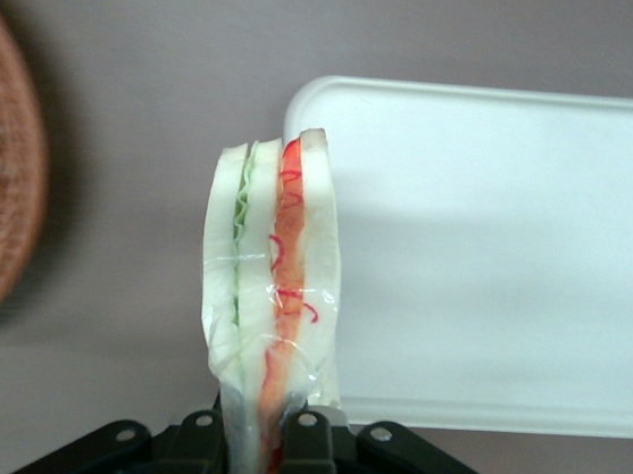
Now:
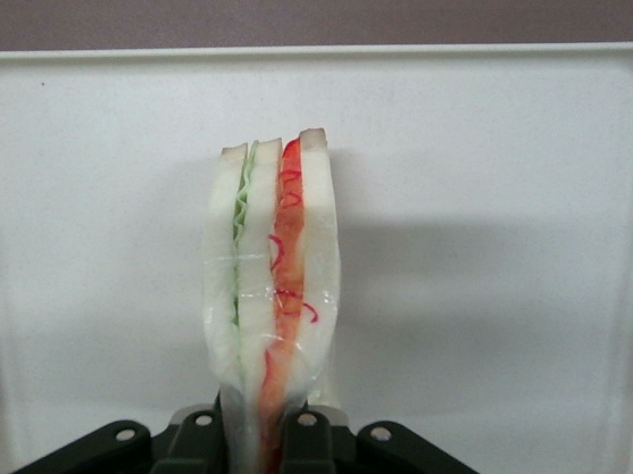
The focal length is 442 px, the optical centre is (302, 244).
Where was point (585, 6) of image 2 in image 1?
out of view
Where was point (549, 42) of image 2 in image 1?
out of view
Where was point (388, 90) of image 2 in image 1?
[608, 127]
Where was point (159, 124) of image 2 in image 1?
[442, 136]
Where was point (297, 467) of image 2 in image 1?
on the gripper
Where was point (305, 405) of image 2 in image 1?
on the gripper
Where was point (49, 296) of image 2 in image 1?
hidden
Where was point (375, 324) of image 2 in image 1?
[564, 292]
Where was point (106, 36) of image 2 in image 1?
[415, 69]
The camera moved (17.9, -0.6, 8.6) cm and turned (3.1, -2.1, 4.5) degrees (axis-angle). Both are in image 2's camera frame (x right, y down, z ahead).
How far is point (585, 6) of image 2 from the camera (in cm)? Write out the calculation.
Same point in image 1: out of view, so can't triangulate
Depth ≈ 21.5 cm
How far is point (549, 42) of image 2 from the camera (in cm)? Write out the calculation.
Same point in image 1: out of view, so can't triangulate
Depth ≈ 21.9 cm
